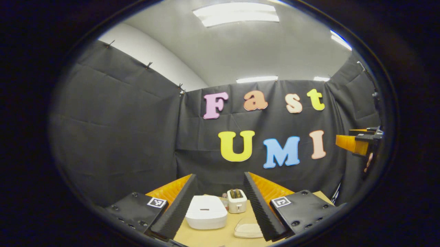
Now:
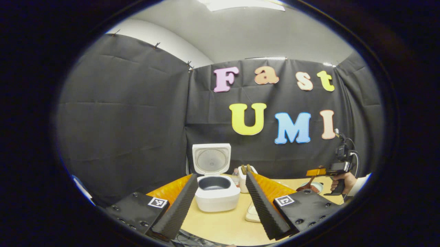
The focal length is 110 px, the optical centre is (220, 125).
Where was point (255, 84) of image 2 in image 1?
[244, 110]
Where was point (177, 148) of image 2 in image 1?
[168, 172]
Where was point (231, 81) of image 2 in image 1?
[220, 108]
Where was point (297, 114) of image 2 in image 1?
[286, 138]
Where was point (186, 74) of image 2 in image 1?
[177, 98]
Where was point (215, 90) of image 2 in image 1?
[204, 117]
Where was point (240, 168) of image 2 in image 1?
[228, 192]
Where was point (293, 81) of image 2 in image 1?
[282, 105]
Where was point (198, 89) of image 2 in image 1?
[188, 115]
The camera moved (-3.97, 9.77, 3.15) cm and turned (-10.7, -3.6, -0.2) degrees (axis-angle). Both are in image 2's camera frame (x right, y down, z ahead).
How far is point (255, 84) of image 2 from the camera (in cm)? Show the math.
Match in image 1: (244, 110)
Lens distortion: too large to triangulate
Depth ~ 99.6 cm
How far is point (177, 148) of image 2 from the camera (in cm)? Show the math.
Match in image 1: (168, 172)
Lens distortion: too large to triangulate
Depth ~ 107.7 cm
